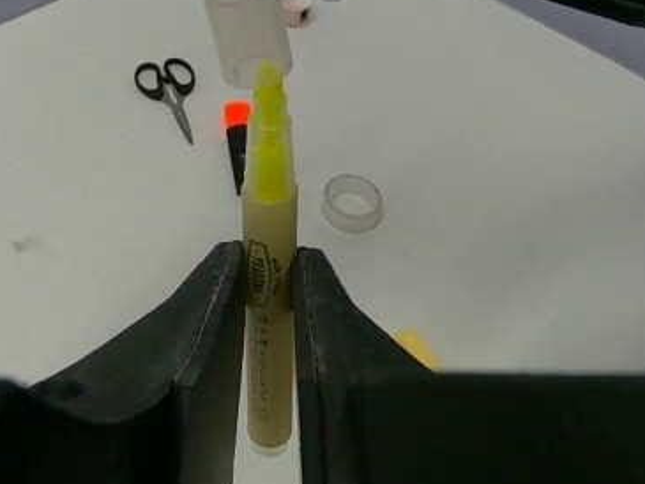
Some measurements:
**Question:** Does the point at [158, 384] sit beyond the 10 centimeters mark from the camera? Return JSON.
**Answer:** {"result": false}

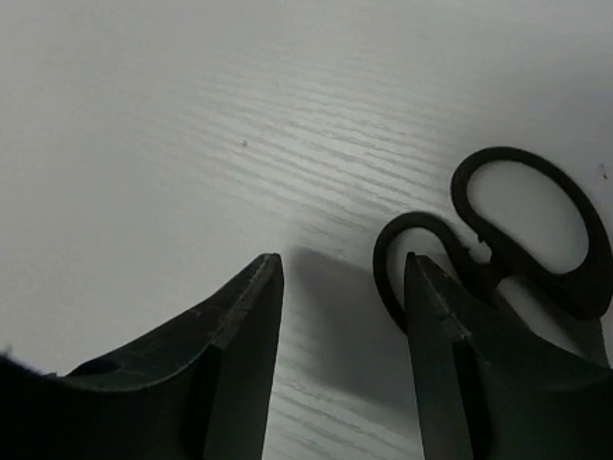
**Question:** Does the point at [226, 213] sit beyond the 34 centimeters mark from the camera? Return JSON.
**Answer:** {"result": false}

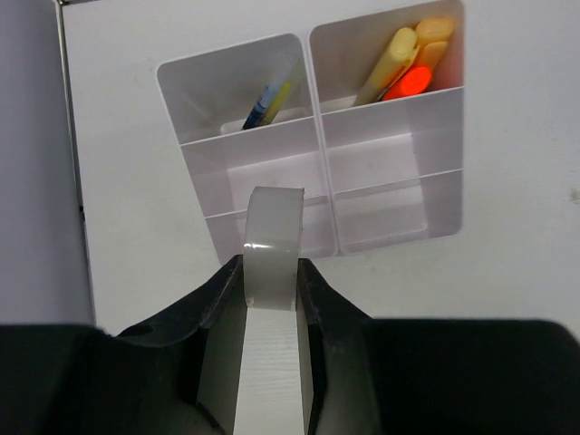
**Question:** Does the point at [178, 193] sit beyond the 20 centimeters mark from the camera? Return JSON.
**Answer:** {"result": true}

